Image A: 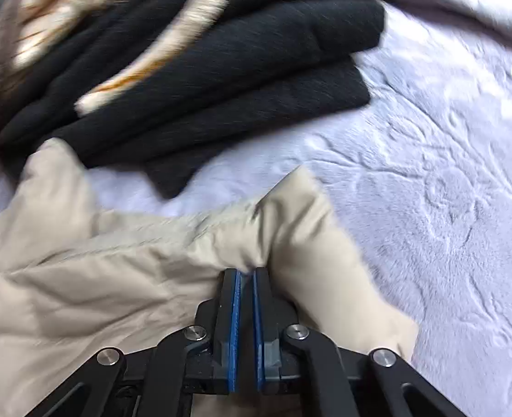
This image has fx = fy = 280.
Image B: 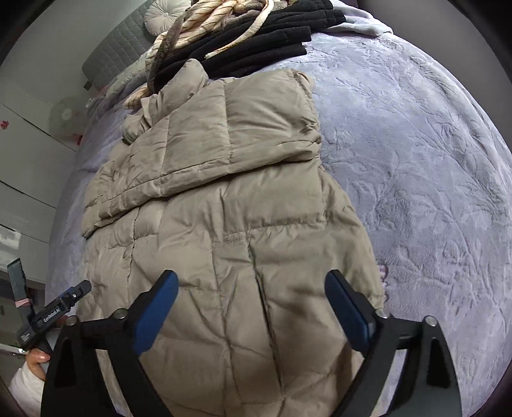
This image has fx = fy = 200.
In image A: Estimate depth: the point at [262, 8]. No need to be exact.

The image puts the point at [262, 8] at a depth of 123 mm.

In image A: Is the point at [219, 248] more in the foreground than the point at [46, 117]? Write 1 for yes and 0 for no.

1

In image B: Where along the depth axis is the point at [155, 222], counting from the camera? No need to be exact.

The range from the camera to the point at [155, 222] is 211 mm.

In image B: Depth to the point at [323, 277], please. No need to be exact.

In camera coordinates, the point at [323, 277] has a depth of 127 mm.

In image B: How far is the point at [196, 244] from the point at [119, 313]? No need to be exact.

distance from the point at [196, 244] to the point at [119, 313] is roughly 113 mm

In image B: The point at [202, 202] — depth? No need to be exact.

Looking through the camera, the point at [202, 202] is about 187 mm away.

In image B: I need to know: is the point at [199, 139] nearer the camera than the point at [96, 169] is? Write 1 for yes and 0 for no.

1

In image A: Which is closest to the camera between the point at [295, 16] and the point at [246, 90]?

Between the point at [295, 16] and the point at [246, 90], the one closer to the camera is the point at [295, 16].

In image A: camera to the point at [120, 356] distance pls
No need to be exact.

The camera is separated from the point at [120, 356] by 65 mm.

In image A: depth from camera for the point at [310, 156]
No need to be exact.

The point at [310, 156] is at a depth of 139 mm.

